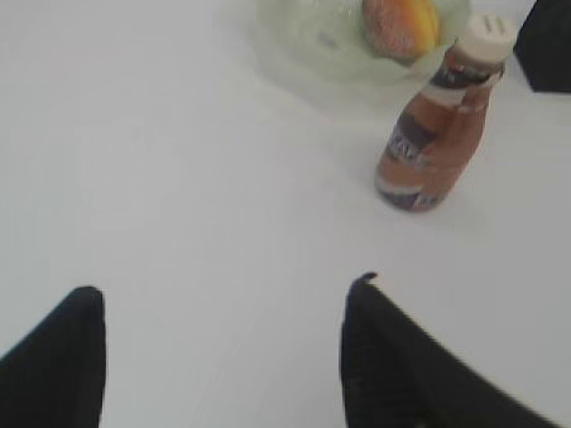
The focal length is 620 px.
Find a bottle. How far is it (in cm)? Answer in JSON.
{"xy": [437, 130], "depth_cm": 43.0}
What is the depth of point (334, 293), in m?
0.445
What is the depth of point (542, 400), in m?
0.406
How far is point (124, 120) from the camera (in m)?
0.539
